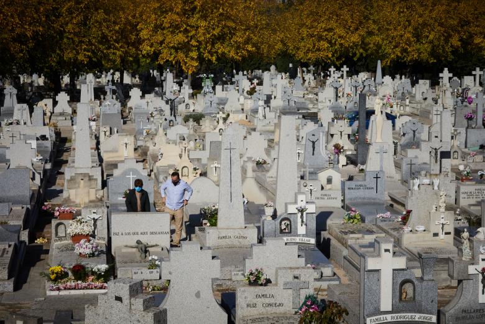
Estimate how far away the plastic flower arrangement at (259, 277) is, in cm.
1335.2
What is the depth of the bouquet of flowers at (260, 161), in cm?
2501.6
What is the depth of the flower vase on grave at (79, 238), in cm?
1656.2
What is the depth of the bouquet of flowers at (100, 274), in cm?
1495.3
